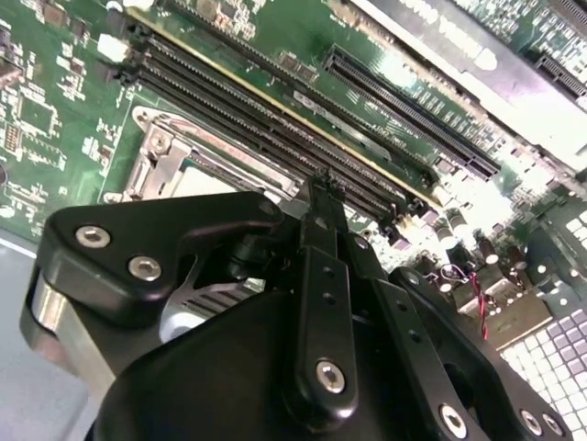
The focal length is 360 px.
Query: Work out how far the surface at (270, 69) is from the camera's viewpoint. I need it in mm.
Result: 148
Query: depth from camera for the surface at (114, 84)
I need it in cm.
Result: 16.0
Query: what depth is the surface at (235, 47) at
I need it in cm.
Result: 14.5
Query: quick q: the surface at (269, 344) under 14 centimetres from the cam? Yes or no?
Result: yes
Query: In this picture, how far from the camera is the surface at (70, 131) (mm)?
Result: 176
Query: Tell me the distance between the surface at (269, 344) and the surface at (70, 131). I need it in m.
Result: 0.161
